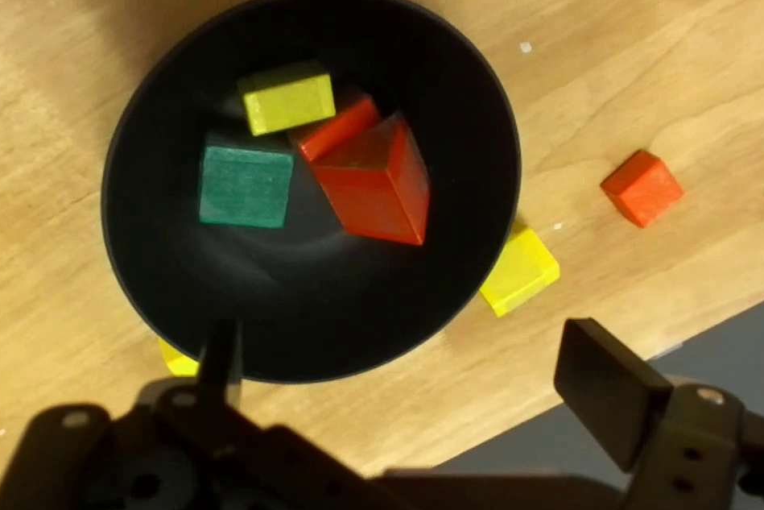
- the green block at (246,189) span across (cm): 4.0
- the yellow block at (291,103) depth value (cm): 24.5
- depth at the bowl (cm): 30.3
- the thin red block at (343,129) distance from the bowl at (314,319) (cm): 9.7
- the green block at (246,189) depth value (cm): 26.5
